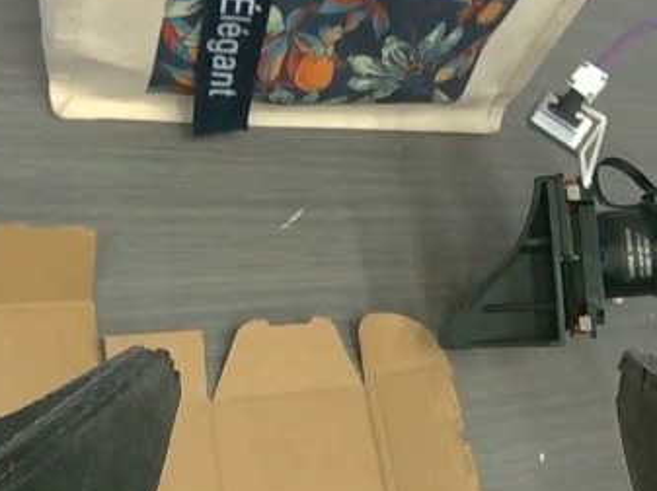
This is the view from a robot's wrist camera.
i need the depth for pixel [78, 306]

46.2 centimeters

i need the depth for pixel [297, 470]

46.2 centimeters

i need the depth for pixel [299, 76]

50.6 centimeters

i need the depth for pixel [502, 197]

60.5 centimeters

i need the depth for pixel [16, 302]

45.1 centimeters

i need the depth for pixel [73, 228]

44.5 centimeters

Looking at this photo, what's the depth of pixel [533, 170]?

62.8 centimeters

